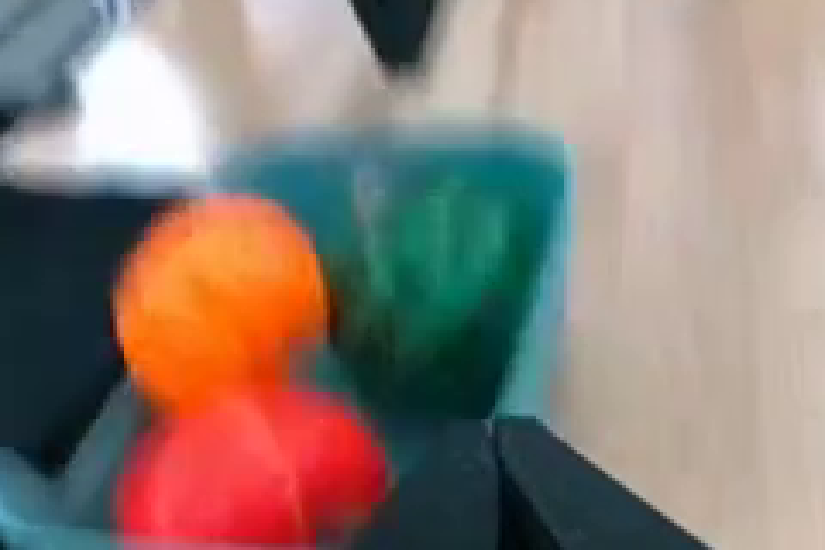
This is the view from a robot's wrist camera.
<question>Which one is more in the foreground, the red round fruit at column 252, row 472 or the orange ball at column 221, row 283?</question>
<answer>red round fruit</answer>
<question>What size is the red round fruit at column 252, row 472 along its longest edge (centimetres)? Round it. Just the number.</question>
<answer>5</answer>
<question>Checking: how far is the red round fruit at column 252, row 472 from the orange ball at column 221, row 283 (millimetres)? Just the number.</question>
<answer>51</answer>
